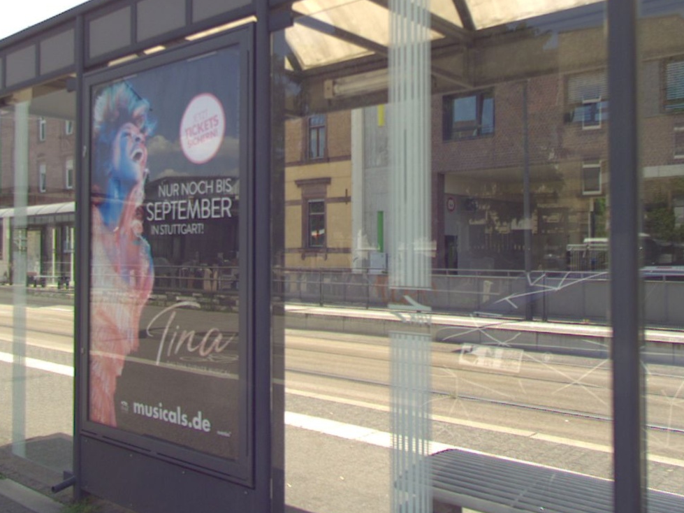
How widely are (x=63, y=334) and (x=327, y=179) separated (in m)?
12.8

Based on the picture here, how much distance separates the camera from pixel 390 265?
7.84 ft

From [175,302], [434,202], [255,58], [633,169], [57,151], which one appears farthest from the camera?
[57,151]

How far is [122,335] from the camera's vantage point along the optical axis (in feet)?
45.5

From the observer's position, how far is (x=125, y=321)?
1714 centimetres

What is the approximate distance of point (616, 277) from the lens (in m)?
1.83

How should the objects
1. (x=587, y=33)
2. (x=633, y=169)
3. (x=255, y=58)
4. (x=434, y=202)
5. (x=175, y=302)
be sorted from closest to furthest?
(x=633, y=169)
(x=434, y=202)
(x=255, y=58)
(x=587, y=33)
(x=175, y=302)

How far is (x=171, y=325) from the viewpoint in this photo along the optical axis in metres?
16.1

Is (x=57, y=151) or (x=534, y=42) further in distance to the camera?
(x=57, y=151)

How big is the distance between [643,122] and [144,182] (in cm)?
223

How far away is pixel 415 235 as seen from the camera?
2.38 meters

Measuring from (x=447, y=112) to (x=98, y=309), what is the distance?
18852mm

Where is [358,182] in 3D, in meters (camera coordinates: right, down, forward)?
(0.06, -0.26, 2.49)

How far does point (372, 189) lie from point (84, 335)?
41.6ft

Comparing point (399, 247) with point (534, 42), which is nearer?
point (399, 247)

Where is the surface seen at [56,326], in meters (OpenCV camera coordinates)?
(-6.56, 1.56, 15.65)

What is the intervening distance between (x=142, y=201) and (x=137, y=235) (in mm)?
161

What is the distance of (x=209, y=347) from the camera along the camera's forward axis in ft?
40.0

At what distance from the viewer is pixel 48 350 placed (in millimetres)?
11563

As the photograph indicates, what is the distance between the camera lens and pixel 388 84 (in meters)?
2.39

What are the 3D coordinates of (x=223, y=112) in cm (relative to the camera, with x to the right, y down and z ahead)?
(-51, -60, 294)

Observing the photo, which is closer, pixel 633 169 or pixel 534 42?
pixel 633 169

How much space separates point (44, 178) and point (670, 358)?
1749 inches
